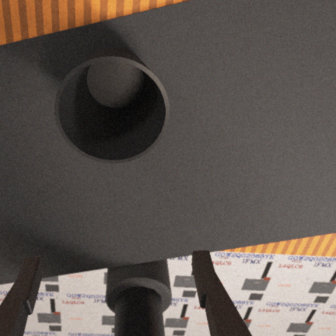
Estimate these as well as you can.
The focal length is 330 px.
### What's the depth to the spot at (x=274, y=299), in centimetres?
approximately 171.0 cm

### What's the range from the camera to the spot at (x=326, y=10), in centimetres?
approximately 28.9 cm

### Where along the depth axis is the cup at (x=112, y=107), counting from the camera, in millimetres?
approximately 308 mm

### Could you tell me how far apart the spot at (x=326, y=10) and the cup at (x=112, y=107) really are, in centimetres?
approximately 19.8 cm

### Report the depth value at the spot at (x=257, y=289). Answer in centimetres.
approximately 165.2 cm

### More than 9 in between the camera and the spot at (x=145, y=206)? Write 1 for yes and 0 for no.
1

